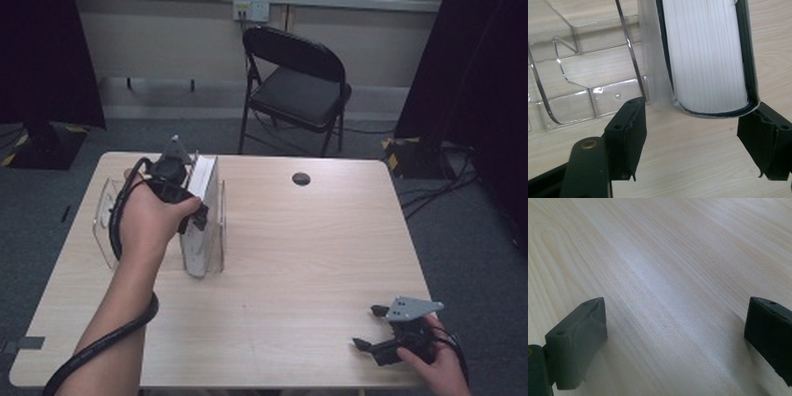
**Work out how far pixel <582, 68> is from pixel <652, 133>. (Unit: m) Tell me briefly.**
Approximately 0.15 meters.

**How far back from the lens is pixel <769, 44>? (Unit: m) Answer in a sentence.**
That's 0.30 meters.

**What is the Euclidean distance between pixel <530, 76> and pixel <771, 35>? (Unit: m) Tell me briefly.**
Approximately 0.40 meters.

**Estimate the distance from the camera to pixel <582, 68>. (Unit: m) Answer in a sentence.**
I'd estimate 0.28 meters.

**depth from camera for pixel <771, 35>
(Unit: m) Tell me briefly.**
Estimated at 0.30 meters.

**Depth reading at pixel <652, 133>? (Unit: m) Answer in a sentence.**
It's roughly 0.29 meters from the lens.

**Estimate how far from the lens pixel <677, 125> is. (Unit: m) Tell me briefly.**
Looks like 0.29 meters.

